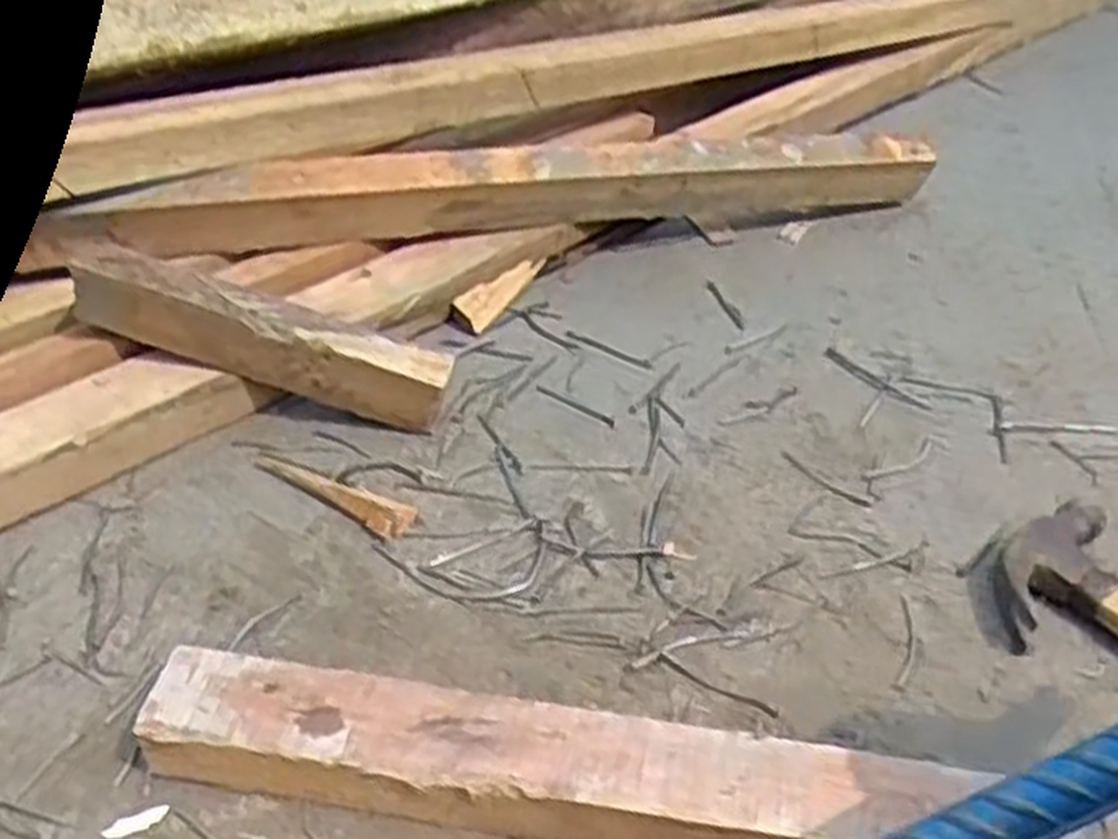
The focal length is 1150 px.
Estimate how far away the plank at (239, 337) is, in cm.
79.7
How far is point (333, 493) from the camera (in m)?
0.760
